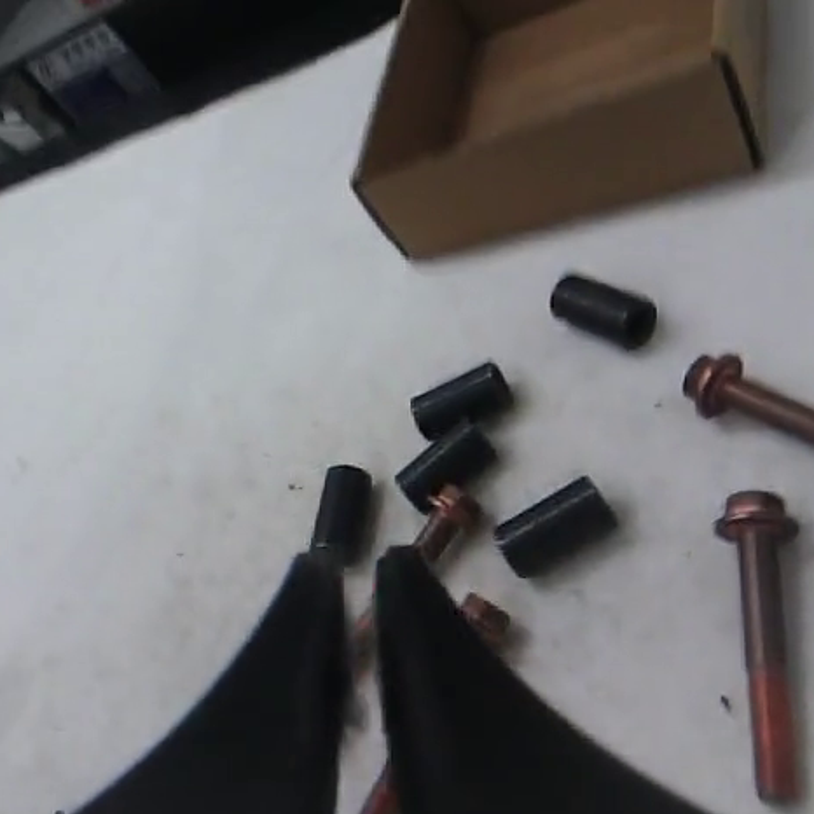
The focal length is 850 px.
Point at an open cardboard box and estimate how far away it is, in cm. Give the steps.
Position in the image: (572, 149)
Opposite edges: (367, 130), (755, 130)
Apparent span = 755 - 367 = 388 px
Real span ≈ 15.0 cm
Depth = focal length · real span / apparent span = 850 · 15.0 / 388 = 32.9 cm
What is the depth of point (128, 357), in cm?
46.2
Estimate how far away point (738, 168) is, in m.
0.297
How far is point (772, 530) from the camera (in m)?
0.220
